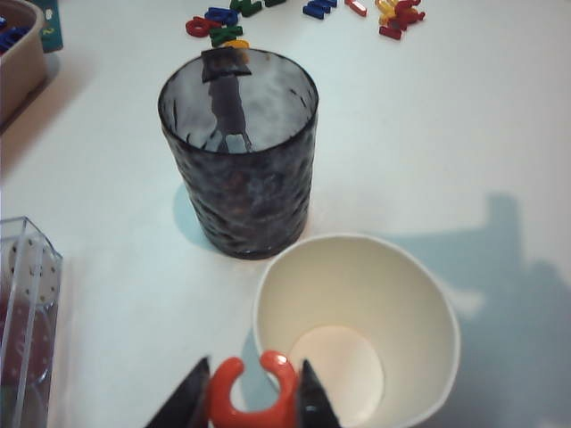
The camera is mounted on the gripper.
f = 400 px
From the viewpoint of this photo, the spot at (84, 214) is 11 inches away.
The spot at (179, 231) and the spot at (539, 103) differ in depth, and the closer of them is the spot at (179, 231).
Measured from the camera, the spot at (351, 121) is 13 inches away.
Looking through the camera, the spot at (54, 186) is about 11 inches away.
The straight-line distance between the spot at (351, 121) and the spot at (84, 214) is 8 inches.
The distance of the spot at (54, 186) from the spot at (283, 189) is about 7 inches.
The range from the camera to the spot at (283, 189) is 8 inches.
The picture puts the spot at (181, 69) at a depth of 8 inches.
